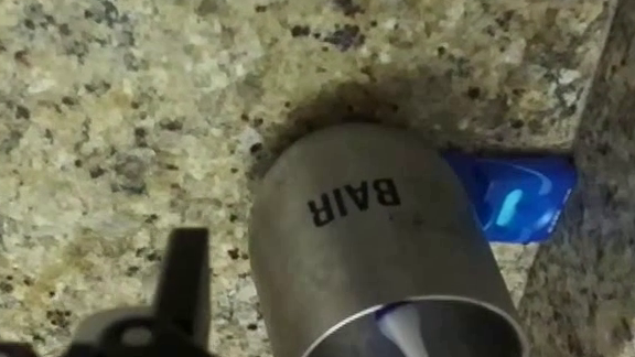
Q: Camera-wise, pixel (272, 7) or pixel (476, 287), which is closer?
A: pixel (476, 287)
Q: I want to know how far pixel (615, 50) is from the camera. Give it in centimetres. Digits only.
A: 31.0
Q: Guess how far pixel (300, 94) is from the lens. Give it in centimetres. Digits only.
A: 31.3
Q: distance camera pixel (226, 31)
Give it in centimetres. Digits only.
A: 29.2
